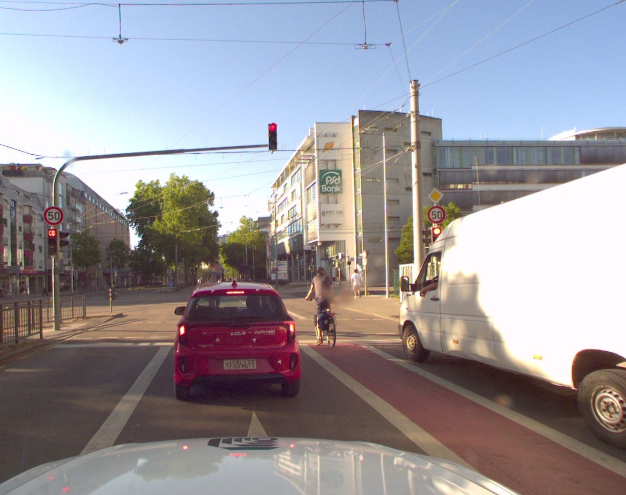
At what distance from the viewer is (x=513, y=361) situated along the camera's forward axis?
5.63 m

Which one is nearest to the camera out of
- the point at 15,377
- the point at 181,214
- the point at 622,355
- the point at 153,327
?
the point at 622,355

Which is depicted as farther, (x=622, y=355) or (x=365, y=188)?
(x=365, y=188)

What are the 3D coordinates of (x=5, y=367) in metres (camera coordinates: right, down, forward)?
(-5.42, 2.09, 6.61)

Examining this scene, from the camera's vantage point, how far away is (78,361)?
290 inches

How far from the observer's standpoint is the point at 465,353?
6.64m

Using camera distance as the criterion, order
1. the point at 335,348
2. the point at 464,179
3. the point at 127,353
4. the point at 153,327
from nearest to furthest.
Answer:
the point at 127,353 < the point at 335,348 < the point at 153,327 < the point at 464,179

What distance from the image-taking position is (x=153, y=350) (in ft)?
28.2

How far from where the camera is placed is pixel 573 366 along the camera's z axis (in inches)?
195

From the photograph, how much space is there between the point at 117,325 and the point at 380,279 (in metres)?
53.7

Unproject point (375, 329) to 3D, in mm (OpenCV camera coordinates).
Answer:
(1706, 2380, 12859)

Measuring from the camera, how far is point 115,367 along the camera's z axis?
6817 mm

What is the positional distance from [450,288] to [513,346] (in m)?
1.52

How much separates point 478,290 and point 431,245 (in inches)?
64.7

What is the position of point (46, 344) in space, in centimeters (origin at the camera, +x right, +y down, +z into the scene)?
(-622, 221, 893)

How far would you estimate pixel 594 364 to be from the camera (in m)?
4.98

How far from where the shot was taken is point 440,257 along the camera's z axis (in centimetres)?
737

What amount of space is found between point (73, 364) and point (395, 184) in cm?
6253

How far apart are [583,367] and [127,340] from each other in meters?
8.99

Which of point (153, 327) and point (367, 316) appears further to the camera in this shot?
point (367, 316)

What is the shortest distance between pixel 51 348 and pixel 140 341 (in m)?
2.07

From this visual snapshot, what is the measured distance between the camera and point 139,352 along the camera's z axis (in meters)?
8.37

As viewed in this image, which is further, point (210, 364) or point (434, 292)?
point (434, 292)
